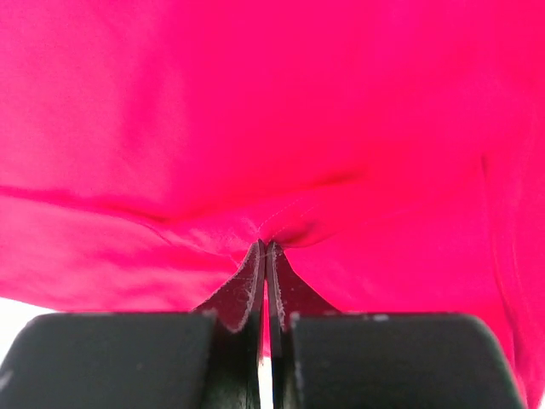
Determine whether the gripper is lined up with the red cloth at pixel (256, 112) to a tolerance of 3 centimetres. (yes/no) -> yes
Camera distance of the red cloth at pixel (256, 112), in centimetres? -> 19.3 centimetres
